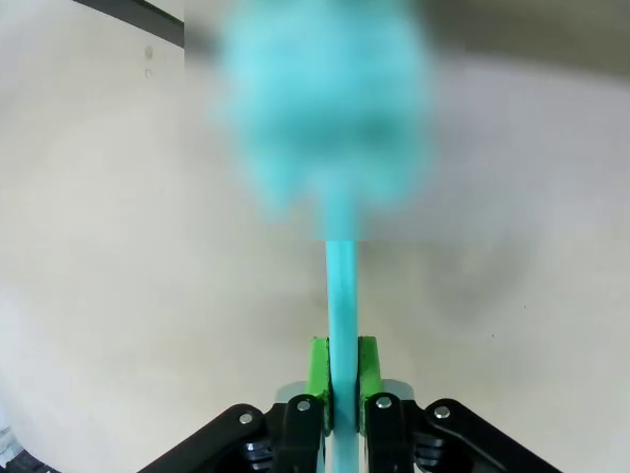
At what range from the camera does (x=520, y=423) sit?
0.199 meters

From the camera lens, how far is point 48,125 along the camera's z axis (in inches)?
10.16

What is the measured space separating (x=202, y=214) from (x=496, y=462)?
20.4cm

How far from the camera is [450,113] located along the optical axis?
0.181m

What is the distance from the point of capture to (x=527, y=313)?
0.615ft

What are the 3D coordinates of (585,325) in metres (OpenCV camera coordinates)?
(0.153, 0.049, 0.178)

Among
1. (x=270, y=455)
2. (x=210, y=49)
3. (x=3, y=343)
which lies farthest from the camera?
(x=3, y=343)

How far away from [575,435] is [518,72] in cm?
22.6

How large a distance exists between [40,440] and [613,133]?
0.672 meters

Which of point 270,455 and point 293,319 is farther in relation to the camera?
point 293,319

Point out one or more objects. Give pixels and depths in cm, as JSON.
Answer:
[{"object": "thin handle", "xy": [341, 293], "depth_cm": 12.0}]

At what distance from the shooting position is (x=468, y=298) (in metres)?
0.196

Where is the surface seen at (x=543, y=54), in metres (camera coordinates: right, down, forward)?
(0.118, -0.095, 0.160)

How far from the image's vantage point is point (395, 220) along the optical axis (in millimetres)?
199

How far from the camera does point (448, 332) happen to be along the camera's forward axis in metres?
0.202

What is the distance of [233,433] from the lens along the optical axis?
0.290 feet

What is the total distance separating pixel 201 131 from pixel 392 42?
0.148 m

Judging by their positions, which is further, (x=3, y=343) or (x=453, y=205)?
(x=3, y=343)
